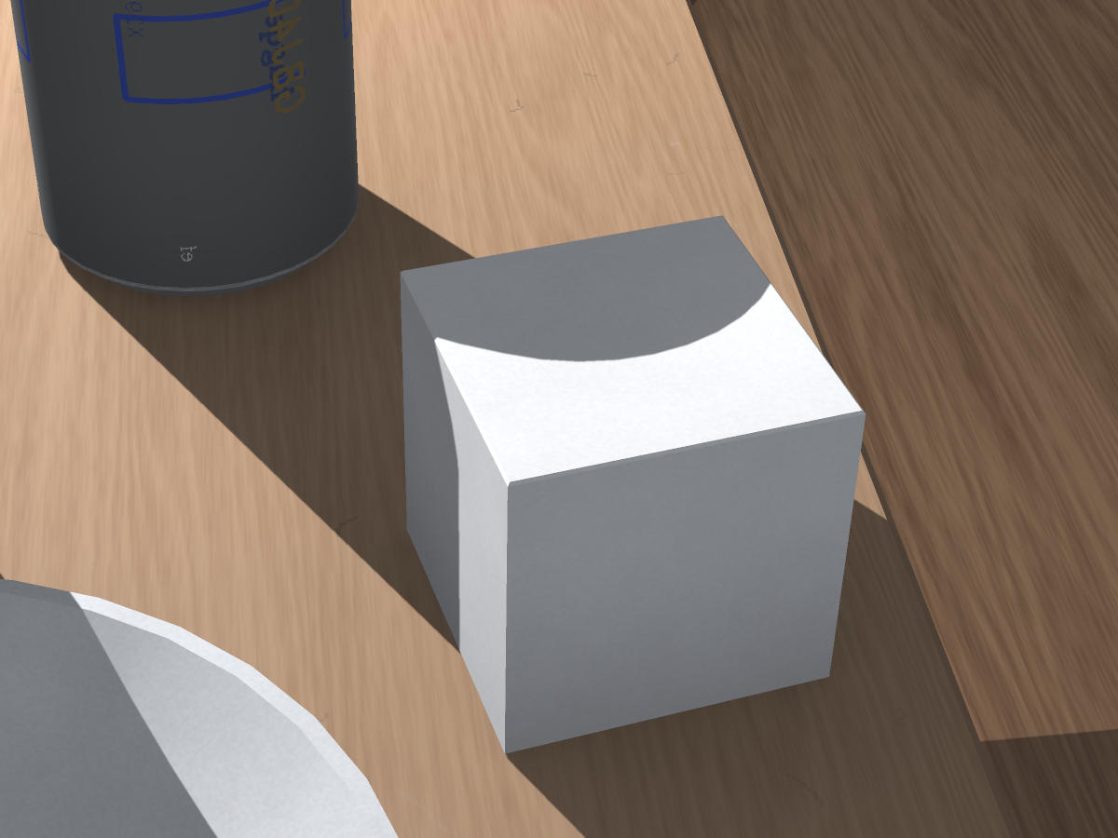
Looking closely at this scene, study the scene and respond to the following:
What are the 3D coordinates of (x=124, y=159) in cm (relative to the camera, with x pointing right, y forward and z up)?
(-8.3, 42.3, 5.0)

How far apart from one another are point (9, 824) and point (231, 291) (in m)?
0.146

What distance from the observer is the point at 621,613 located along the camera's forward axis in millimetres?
340

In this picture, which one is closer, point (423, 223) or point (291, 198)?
point (291, 198)

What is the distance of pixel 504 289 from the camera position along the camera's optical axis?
13.92 inches

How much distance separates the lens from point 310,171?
0.438 meters

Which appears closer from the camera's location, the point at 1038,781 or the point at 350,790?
the point at 350,790

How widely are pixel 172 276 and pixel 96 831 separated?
14.4 centimetres

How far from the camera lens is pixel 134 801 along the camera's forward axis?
328 millimetres

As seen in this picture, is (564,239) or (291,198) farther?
(564,239)

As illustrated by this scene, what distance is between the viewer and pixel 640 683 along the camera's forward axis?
35.1 centimetres

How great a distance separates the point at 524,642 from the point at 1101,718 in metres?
1.410

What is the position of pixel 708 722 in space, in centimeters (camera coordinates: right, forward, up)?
(2.4, 35.8, -4.9)

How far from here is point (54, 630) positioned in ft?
1.118

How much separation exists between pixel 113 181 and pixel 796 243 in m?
1.770

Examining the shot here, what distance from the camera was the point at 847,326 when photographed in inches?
81.01

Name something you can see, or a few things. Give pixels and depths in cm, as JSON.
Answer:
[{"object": "block", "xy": [624, 477], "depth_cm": 32.3}]

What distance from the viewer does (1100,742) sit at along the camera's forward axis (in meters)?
1.651
